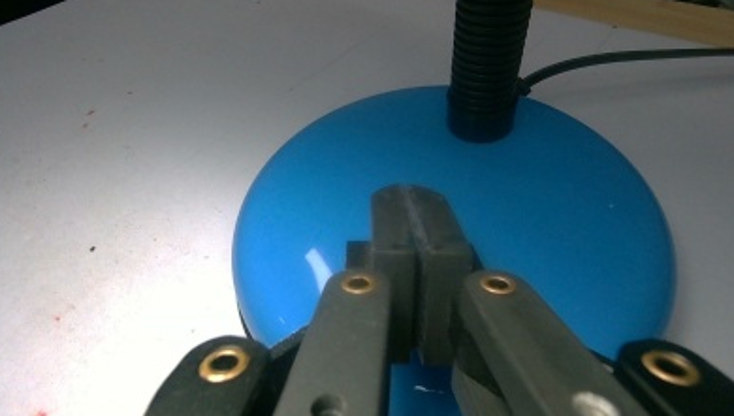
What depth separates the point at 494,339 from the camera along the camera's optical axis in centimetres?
6.0

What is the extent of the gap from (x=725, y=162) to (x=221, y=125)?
22.6 cm

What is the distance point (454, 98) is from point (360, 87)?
0.299 ft

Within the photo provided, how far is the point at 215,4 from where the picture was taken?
1.044 feet

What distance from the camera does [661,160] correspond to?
0.165 meters

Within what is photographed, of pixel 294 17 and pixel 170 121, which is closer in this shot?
pixel 170 121

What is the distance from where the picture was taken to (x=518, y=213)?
122mm

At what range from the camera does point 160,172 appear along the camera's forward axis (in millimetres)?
191

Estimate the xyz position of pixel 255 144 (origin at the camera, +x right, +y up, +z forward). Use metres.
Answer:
(-0.054, 0.031, 0.199)

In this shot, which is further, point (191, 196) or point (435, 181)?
point (191, 196)

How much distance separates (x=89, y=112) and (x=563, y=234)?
25.0 centimetres

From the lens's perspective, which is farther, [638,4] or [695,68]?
[638,4]

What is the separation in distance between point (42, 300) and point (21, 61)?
222 millimetres

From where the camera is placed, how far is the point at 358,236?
122mm

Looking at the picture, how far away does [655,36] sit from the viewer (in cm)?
23.4

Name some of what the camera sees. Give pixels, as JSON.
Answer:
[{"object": "dark cord", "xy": [635, 55]}]

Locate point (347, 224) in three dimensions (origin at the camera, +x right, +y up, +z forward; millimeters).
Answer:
(-6, -5, 126)

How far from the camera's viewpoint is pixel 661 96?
19.2 centimetres
